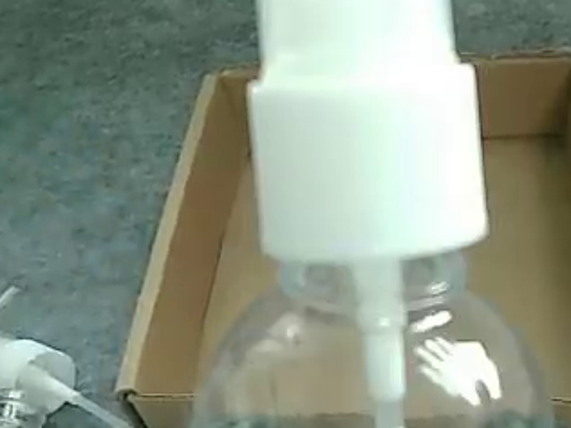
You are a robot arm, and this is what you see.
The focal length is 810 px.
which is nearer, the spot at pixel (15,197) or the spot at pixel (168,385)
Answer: The spot at pixel (168,385).
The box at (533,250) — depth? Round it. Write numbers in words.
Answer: Thirty centimetres.
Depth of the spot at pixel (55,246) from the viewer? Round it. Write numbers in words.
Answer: Thirty-five centimetres.
